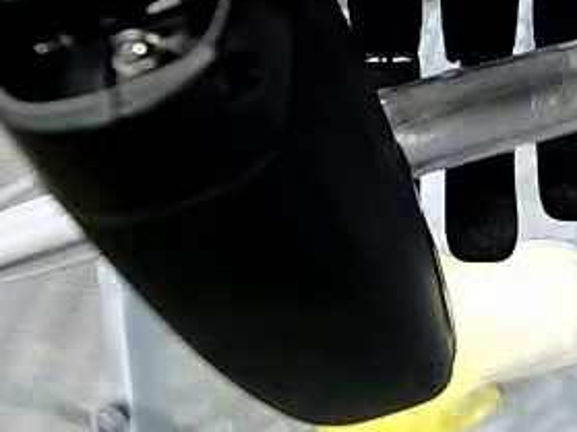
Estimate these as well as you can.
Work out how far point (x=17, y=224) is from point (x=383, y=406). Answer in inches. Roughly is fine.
5 in.
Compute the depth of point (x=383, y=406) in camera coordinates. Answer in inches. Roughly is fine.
4 in.
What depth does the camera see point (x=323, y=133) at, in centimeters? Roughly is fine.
6 cm.
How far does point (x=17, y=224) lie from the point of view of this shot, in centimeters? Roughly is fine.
19 cm.
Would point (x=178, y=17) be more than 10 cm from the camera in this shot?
No.
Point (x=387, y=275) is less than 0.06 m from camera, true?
No.
